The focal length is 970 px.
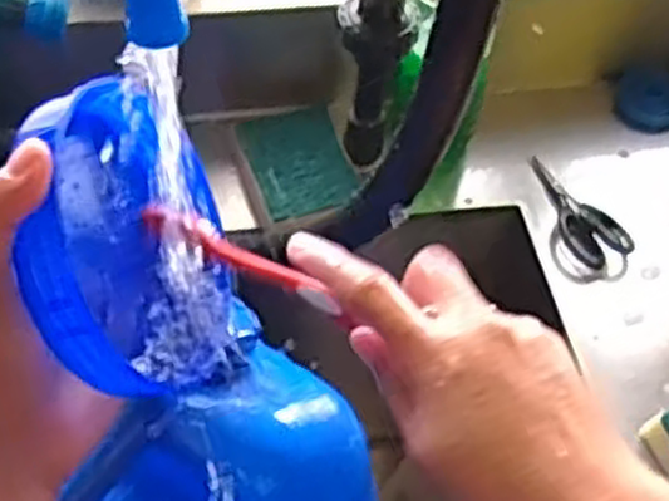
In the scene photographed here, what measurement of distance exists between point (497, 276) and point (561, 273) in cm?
4.9

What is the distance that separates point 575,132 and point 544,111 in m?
0.032

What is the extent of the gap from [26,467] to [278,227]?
1.130 feet

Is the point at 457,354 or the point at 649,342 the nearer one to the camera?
the point at 457,354

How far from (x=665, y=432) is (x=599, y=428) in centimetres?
23.0

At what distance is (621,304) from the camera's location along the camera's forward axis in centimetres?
66.6

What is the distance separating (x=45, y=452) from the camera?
0.344m

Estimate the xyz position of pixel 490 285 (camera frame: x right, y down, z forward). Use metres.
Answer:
(0.113, 0.025, 0.713)

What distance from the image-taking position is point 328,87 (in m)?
0.793

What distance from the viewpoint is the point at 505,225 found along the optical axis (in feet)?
2.329

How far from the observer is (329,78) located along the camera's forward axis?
2.596ft

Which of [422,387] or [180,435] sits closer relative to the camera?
[422,387]

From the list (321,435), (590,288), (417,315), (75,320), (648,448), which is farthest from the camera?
(590,288)

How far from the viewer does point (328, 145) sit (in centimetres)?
69.4

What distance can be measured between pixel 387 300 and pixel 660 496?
0.400ft

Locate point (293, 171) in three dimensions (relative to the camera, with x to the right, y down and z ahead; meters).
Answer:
(-0.029, -0.056, 0.682)

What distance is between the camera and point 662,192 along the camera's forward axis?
721mm

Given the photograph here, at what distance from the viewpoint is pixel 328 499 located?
0.452 meters

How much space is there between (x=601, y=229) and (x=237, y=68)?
0.319m

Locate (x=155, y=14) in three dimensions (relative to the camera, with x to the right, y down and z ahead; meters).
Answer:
(-0.059, -0.078, 0.316)

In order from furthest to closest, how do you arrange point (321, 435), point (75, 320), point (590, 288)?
point (590, 288) → point (321, 435) → point (75, 320)

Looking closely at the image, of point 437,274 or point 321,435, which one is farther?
point 321,435

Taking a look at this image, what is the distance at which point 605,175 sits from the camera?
2.398 ft
